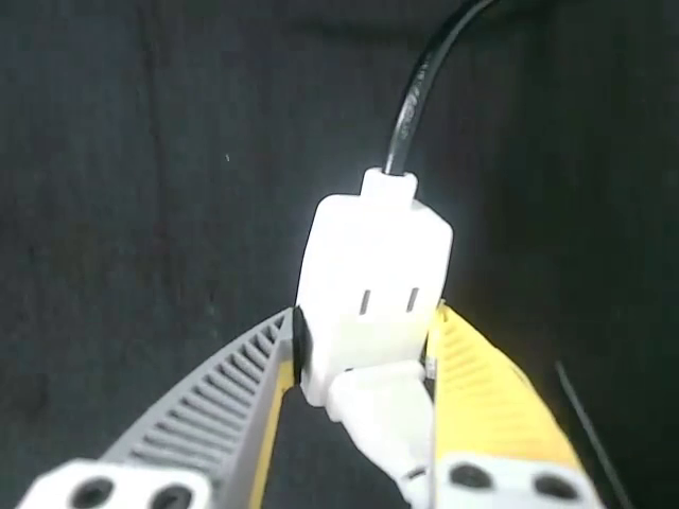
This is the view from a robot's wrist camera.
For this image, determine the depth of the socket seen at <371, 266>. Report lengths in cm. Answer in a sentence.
The camera sees the socket seen at <371, 266> at a depth of 11.0 centimeters.
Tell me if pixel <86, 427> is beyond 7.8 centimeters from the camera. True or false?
true
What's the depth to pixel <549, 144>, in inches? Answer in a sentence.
From the viewpoint of this photo, pixel <549, 144> is 6.2 inches away.
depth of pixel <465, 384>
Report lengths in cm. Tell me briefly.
The distance between the lens and pixel <465, 384> is 9.4 centimeters.
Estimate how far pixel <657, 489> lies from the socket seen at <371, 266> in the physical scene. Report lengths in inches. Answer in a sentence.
In the real scene, the socket seen at <371, 266> and pixel <657, 489> are separated by 5.0 inches, point to point.
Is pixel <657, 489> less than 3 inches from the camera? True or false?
false
